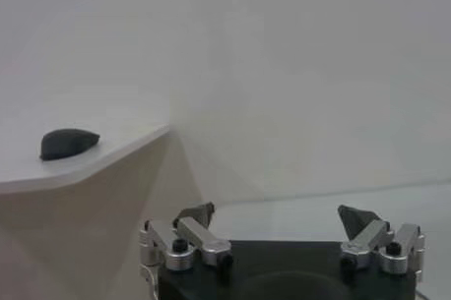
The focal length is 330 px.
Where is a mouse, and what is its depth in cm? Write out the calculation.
Location: (65, 143)
Opposite edges: (42, 147), (99, 137)
Span in pixels = sqrt((99 - 42)**2 + (147 - 137)**2) = 58 px
True span ~ 9.2 cm
Distance = focal length * true span / span in pixels = 330 * 9.2 / 58 = 52.3 cm
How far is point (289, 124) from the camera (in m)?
0.70
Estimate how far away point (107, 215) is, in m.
0.78
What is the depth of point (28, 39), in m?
0.68
